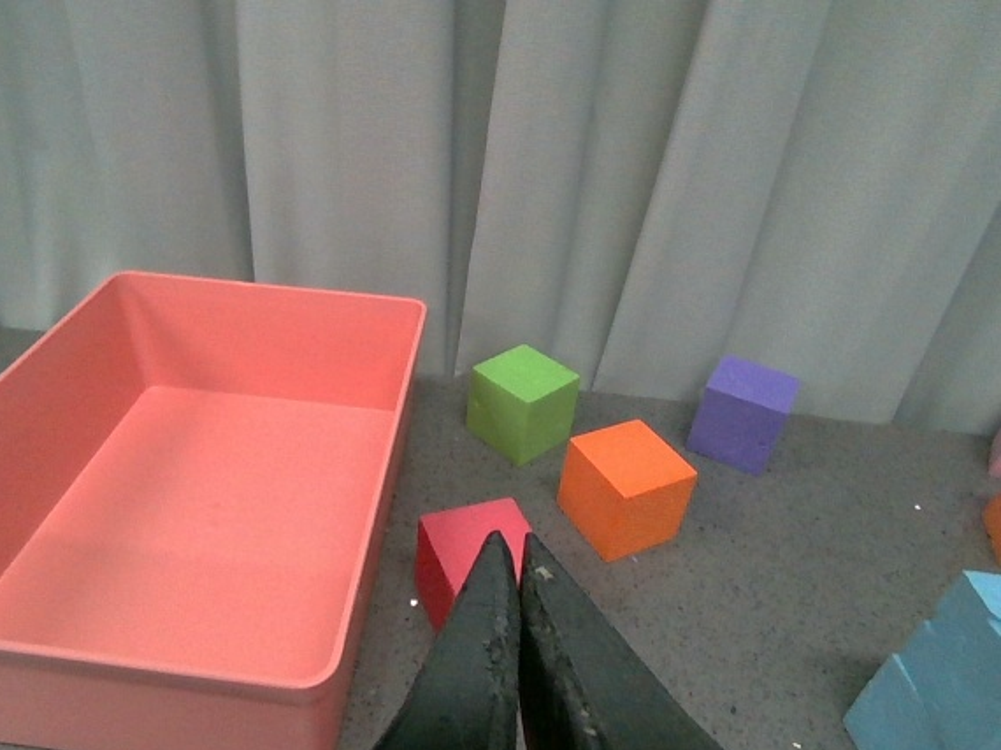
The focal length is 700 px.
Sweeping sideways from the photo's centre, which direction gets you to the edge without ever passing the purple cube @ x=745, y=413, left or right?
left
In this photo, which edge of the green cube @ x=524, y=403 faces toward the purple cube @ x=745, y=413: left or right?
right
